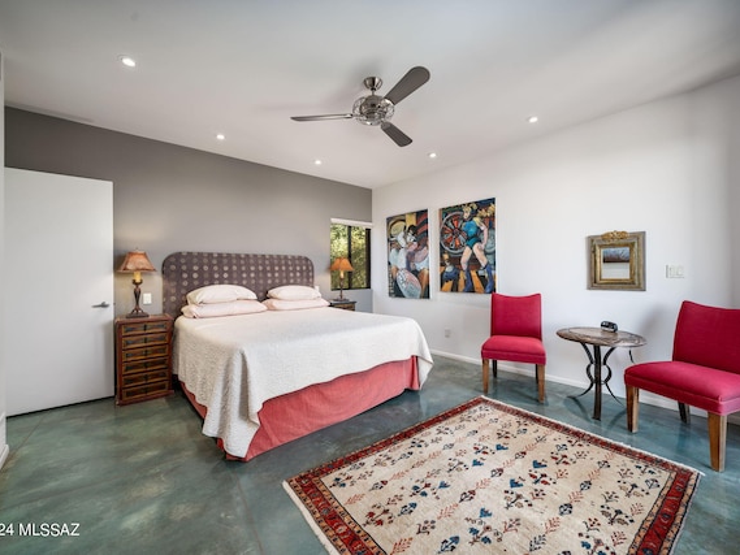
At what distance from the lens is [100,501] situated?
71.1 inches

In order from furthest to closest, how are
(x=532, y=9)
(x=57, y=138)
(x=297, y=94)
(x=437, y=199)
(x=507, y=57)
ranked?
1. (x=437, y=199)
2. (x=57, y=138)
3. (x=297, y=94)
4. (x=507, y=57)
5. (x=532, y=9)

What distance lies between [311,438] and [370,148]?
3.27 metres

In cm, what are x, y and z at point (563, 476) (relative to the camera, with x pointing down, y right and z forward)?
(121, 119, 186)

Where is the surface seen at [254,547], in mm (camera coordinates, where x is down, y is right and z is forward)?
(1246, -527, 1464)

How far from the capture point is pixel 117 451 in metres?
2.30

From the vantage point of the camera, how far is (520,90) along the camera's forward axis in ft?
8.71

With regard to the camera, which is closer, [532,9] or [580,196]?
[532,9]

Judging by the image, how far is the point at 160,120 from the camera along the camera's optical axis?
3.29 meters

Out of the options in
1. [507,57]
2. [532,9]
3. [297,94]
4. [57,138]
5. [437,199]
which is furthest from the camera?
[437,199]

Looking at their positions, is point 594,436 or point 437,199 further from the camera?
point 437,199

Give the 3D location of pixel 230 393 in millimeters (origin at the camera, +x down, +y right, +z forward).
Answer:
(748, -891, 2062)

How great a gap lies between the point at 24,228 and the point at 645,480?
5.16 meters

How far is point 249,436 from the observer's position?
2.11 metres

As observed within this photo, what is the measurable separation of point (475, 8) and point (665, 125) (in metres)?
2.29

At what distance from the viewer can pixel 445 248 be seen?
15.0ft

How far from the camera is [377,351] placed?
284 centimetres

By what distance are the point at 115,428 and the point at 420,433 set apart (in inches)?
98.5

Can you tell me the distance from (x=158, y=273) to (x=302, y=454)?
2.83 m

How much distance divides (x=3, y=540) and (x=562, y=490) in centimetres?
285

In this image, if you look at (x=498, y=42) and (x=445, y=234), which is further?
(x=445, y=234)

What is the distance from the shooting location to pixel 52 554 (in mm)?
1471

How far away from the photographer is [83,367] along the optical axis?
3194 mm
